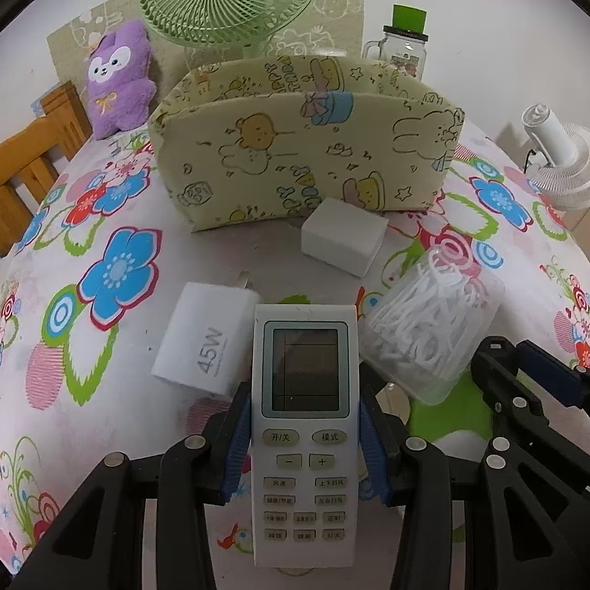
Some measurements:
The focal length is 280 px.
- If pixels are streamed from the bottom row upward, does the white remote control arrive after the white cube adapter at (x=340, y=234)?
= no
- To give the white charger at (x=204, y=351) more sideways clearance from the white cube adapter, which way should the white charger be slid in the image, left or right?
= left
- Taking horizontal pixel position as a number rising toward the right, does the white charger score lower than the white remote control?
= yes
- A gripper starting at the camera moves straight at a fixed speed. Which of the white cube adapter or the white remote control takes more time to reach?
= the white cube adapter
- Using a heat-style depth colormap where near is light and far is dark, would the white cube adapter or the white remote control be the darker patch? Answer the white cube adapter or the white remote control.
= the white cube adapter
